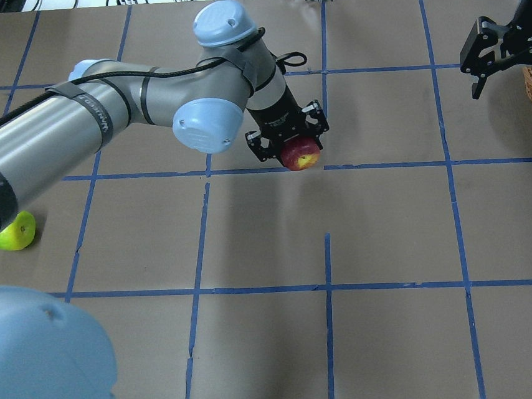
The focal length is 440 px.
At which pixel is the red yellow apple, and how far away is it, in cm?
(300, 153), 77.3 cm
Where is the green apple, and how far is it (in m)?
(19, 234), 0.807 m
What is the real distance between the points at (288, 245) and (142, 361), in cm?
31.9
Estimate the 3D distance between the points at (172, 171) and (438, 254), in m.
0.553
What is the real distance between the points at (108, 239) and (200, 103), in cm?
47.4
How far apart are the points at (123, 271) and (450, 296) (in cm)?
60.2
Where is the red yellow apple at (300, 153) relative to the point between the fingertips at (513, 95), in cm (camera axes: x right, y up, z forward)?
-27.1, -6.0, 23.7
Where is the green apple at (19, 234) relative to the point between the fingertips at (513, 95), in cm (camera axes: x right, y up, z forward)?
-79.3, -20.9, 27.1
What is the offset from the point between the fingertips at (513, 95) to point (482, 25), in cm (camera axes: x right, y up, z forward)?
-6.8, 6.0, -7.9
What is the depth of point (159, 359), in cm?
74.9
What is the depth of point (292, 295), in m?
0.777
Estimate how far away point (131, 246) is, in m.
0.836
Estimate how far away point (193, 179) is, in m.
0.895
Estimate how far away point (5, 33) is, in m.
1.093
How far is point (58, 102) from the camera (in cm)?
45.1
